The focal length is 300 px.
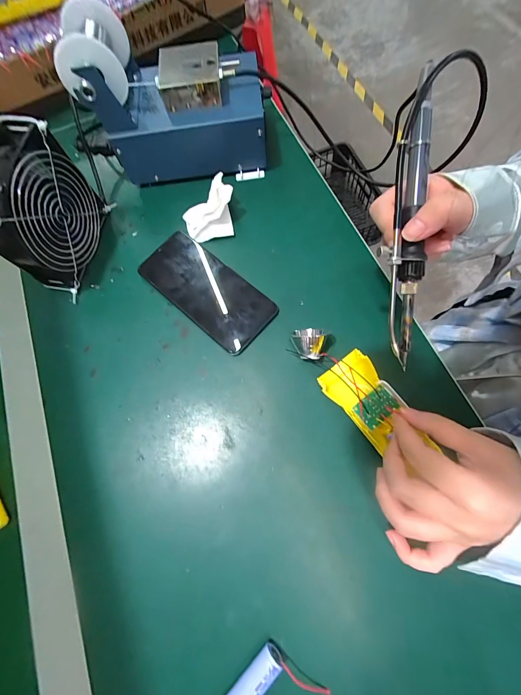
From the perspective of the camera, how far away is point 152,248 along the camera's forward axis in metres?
0.372

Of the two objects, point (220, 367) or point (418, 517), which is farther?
point (220, 367)

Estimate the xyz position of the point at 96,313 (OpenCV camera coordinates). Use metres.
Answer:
(-0.191, -0.039, 0.350)

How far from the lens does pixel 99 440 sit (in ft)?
0.992

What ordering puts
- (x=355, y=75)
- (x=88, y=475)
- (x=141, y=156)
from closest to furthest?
1. (x=88, y=475)
2. (x=141, y=156)
3. (x=355, y=75)

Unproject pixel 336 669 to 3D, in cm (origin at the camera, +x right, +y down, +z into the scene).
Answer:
(6.0, 25.6, 23.9)

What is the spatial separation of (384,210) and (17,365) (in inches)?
16.09

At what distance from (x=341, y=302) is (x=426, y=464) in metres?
0.183

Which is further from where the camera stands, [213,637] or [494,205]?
[213,637]

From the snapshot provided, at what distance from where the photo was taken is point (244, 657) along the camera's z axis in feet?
0.781

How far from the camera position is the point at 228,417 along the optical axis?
11.86 inches

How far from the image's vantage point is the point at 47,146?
290mm

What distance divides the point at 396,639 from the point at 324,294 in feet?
1.035

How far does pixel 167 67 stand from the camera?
0.321 metres

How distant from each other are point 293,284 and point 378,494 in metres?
0.223

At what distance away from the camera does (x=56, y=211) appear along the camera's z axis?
0.312 metres

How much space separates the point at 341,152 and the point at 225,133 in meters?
1.037

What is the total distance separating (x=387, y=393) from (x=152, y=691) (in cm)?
31.0

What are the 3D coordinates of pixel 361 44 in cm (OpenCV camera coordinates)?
(61.6, -185.6, 186.7)

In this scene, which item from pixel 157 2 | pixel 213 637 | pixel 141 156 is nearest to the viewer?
pixel 213 637

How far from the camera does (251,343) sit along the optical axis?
1.048ft

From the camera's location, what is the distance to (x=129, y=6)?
419mm

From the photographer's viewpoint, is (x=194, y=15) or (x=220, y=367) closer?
(x=220, y=367)
